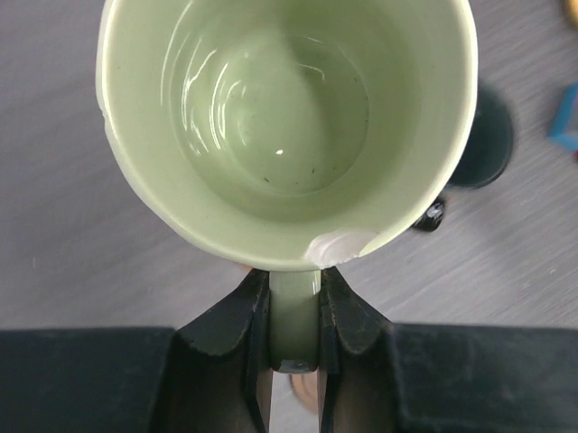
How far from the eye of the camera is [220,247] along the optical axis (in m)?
0.097

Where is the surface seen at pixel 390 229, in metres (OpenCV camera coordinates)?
(0.025, 0.003, 0.094)

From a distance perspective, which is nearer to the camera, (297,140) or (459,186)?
(297,140)

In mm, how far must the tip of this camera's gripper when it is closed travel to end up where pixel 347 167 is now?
43

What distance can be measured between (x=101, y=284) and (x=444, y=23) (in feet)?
1.122

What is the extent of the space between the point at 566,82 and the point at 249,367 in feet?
1.583

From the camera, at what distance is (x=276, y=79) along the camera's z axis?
0.151m

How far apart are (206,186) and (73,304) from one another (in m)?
0.281

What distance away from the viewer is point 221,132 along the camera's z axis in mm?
149

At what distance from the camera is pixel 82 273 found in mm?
345

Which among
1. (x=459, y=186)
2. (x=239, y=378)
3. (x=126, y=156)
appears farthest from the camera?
(x=459, y=186)

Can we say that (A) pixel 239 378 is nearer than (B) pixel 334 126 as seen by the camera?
Yes

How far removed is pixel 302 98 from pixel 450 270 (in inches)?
11.63

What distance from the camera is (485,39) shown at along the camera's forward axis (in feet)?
1.300

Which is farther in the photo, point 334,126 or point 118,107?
point 334,126

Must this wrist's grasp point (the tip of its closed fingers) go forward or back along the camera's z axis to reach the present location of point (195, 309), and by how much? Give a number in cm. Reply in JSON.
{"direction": "forward", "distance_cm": 20.5}

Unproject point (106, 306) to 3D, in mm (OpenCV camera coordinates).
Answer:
(-161, 79, 346)

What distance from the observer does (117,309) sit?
1.137 ft

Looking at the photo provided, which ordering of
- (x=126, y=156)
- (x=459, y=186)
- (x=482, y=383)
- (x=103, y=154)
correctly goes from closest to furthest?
1. (x=482, y=383)
2. (x=126, y=156)
3. (x=459, y=186)
4. (x=103, y=154)

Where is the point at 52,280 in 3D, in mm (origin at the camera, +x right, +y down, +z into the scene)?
(-205, 55, 342)

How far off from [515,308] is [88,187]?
426 mm

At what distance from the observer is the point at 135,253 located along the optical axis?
35.0cm

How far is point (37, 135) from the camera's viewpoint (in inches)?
13.59

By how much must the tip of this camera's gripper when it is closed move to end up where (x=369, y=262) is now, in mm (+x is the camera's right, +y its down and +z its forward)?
(76, 25, 224)

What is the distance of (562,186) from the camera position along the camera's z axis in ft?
1.310

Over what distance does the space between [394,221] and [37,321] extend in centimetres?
35.8

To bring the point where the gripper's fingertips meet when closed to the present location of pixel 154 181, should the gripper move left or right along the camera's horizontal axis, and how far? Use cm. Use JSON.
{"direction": "left", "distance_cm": 3.6}
